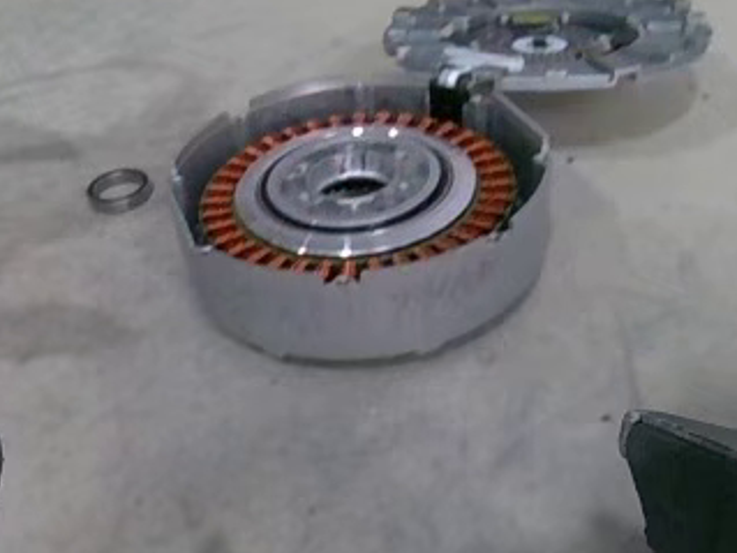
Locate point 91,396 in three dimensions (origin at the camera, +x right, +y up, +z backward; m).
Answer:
(-0.064, -0.028, -0.205)

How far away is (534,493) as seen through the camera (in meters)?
0.175

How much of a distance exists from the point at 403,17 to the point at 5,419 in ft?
0.561

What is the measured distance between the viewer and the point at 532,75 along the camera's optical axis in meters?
0.252

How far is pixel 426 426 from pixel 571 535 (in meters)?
0.038

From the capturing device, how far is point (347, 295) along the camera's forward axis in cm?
19.3

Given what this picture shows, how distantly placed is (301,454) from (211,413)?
25 mm

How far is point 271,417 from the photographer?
198mm

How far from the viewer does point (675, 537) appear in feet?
0.306

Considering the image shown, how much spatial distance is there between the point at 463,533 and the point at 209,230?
0.314ft

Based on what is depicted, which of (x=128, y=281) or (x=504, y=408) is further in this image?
(x=128, y=281)

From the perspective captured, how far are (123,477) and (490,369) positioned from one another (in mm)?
82

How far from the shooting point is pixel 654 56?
259 millimetres

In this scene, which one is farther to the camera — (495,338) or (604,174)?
(604,174)

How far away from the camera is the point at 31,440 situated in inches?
7.70

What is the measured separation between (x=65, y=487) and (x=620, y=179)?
16.3 cm

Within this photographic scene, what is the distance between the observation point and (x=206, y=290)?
216mm

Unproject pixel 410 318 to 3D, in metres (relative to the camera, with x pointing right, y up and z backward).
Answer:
(0.009, -0.009, -0.198)

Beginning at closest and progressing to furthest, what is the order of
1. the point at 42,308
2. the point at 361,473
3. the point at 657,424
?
the point at 657,424 → the point at 361,473 → the point at 42,308

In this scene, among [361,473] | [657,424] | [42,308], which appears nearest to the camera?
[657,424]

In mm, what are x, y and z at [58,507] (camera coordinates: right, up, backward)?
(-64, -48, -180)

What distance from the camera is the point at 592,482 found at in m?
0.175

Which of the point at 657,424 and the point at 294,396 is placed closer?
the point at 657,424
